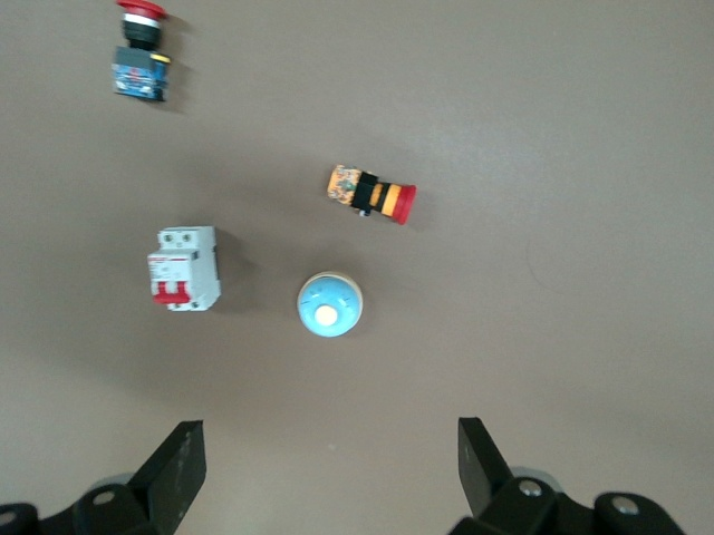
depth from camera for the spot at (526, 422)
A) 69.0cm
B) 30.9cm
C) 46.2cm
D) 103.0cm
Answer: C)
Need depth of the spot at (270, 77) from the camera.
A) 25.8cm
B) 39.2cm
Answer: B)
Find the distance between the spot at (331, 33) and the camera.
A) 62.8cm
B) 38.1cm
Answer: B)
